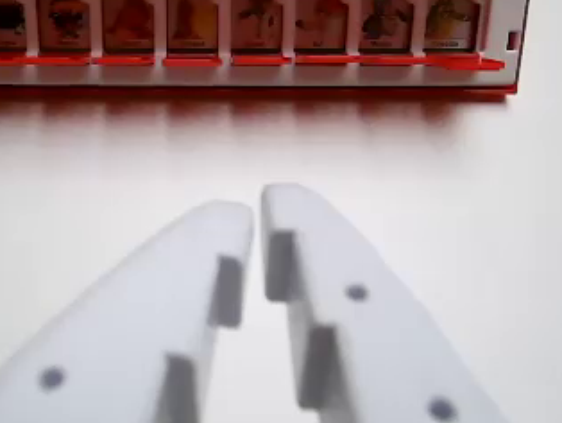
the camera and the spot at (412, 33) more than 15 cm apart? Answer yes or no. Yes.
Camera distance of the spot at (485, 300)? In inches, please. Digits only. 10.9
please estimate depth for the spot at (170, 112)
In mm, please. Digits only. 300
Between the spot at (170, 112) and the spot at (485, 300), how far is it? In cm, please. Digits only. 16.3
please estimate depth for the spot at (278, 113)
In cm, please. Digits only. 30.7
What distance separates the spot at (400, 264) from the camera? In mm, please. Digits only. 279
